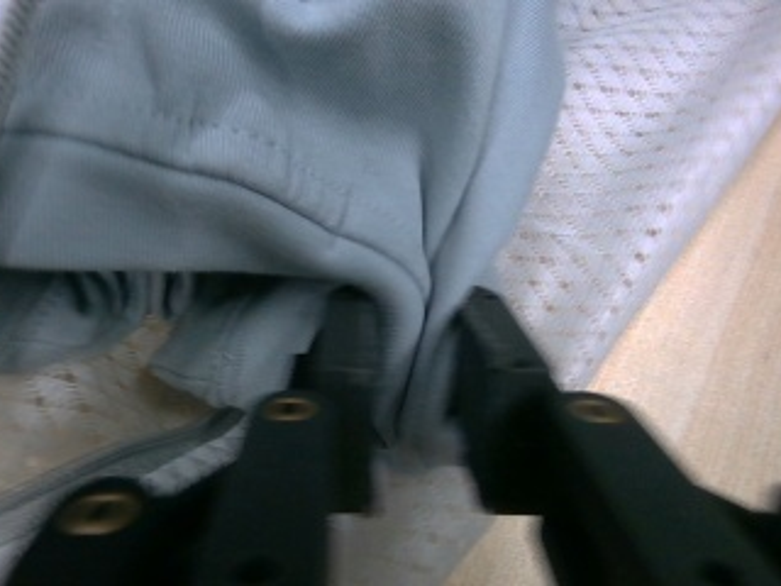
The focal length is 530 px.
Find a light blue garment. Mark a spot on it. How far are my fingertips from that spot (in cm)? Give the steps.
Where the fingertips would meet: at (409, 328), depth ≈ 11.4 cm
Light blue garment: at (289, 140), depth ≈ 8.7 cm
Forward = object depth - fingertip depth = 8.7 - 11.4 = -2.7 cm
Right of the fingertips ≈ -2.2 cm
Down from the fingertips ≈ -3.3 cm
Total distance = √(forward² + right² + down²) = √((-2.7)² + (-2.2)² + (-3.3)²) = 4.8 cm
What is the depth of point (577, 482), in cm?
6.0
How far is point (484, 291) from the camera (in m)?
0.098
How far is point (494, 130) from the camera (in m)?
0.101
